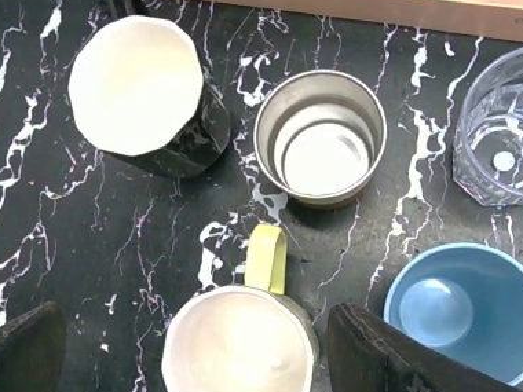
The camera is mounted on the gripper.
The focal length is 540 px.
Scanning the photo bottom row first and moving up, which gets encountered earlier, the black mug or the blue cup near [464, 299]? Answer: The blue cup
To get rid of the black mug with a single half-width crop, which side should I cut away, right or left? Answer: Left
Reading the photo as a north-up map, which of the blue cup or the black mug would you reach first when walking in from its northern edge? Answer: The black mug
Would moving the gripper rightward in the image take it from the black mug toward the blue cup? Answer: Yes
